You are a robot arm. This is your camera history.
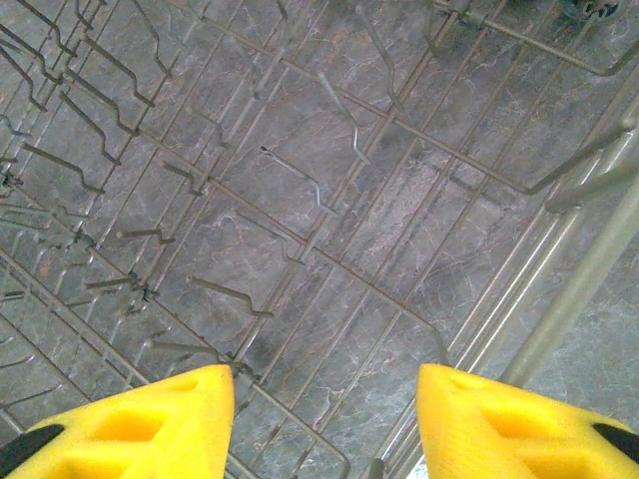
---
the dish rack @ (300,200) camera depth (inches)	12.9
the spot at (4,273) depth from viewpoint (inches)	15.9
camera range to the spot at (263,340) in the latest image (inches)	12.8
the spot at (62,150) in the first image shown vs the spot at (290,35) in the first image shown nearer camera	spot at (290,35) in the first image shown
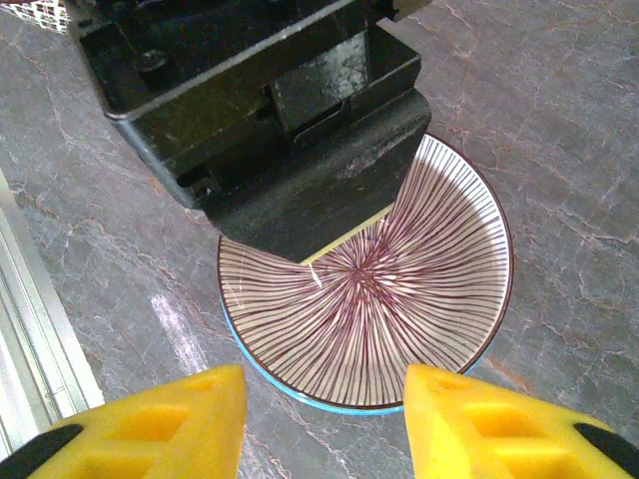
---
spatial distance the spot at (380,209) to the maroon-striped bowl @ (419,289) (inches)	3.0
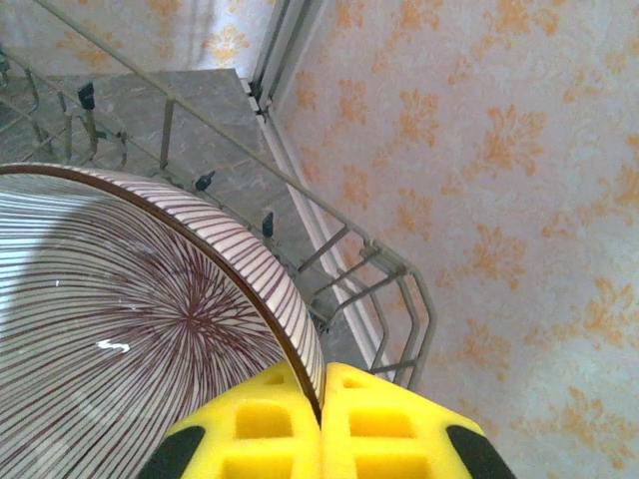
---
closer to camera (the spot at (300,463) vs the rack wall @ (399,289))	spot at (300,463)
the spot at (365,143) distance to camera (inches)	16.6
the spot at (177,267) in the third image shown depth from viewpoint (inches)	4.9
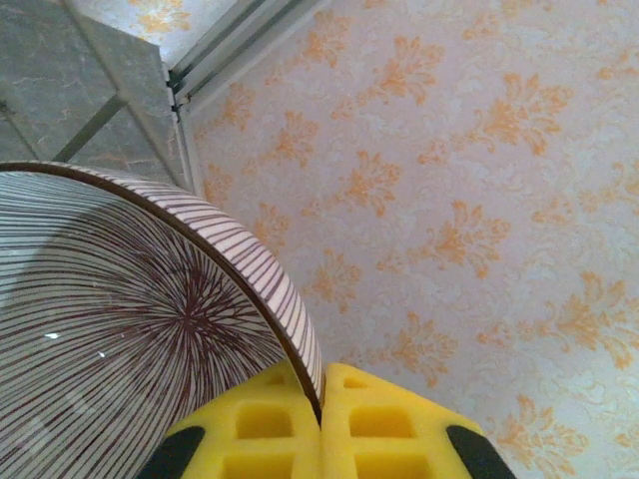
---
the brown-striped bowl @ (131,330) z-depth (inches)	5.2
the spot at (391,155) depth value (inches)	12.6
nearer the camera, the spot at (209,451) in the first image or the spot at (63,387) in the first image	spot at (209,451) in the first image
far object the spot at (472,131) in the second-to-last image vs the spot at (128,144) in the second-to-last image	spot at (128,144) in the second-to-last image
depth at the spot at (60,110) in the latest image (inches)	11.8
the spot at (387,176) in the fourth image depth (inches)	12.7
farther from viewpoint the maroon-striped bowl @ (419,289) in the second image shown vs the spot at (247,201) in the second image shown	maroon-striped bowl @ (419,289) in the second image shown
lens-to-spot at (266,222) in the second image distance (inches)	3.6
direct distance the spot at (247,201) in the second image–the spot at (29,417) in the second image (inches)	8.9
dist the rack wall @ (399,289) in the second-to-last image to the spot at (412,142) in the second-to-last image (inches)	6.4
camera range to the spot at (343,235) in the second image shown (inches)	4.7
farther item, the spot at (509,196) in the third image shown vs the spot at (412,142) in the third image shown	spot at (412,142) in the third image shown
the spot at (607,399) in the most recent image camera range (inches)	9.4
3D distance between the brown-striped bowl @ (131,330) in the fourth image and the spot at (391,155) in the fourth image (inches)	9.6
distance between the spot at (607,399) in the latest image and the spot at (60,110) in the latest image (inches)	17.0
